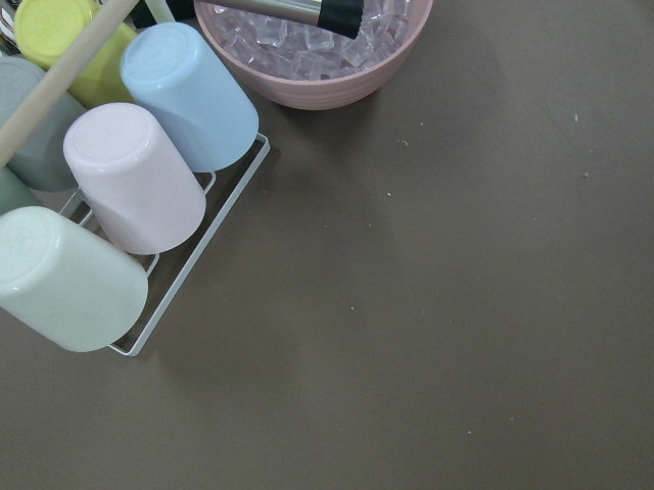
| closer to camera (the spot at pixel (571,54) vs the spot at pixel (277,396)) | the spot at pixel (277,396) |
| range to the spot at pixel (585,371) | 38.4 cm |
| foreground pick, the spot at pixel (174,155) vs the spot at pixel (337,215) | the spot at pixel (174,155) |
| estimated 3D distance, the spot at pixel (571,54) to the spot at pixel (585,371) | 30.8 cm |
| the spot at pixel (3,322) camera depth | 41.4 cm |
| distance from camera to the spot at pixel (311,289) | 41.2 cm |
